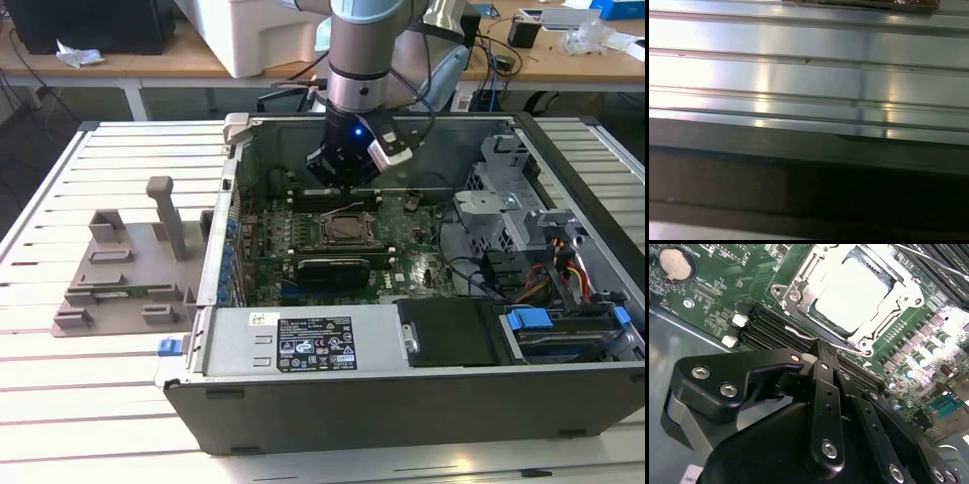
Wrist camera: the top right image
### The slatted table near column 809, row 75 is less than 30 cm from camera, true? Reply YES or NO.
YES

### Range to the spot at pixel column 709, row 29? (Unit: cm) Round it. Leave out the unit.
21

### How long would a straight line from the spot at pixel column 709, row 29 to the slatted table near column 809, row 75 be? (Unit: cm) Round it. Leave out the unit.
12

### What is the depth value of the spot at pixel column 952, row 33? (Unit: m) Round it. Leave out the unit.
0.20

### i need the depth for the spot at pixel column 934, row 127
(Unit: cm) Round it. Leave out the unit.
21

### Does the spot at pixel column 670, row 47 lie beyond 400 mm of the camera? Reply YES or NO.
NO

